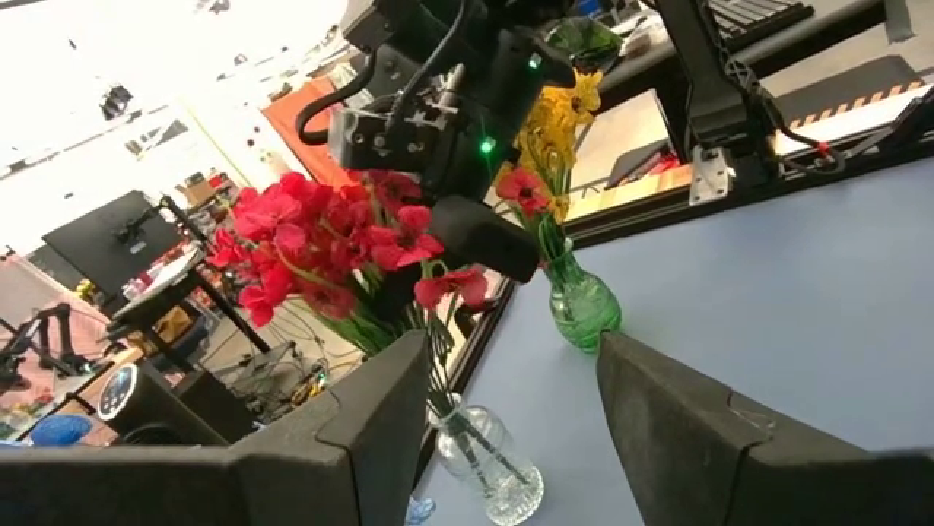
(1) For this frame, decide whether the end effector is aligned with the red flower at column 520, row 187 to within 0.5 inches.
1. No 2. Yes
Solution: 1. No
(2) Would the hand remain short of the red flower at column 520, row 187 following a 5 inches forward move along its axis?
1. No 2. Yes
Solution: 2. Yes
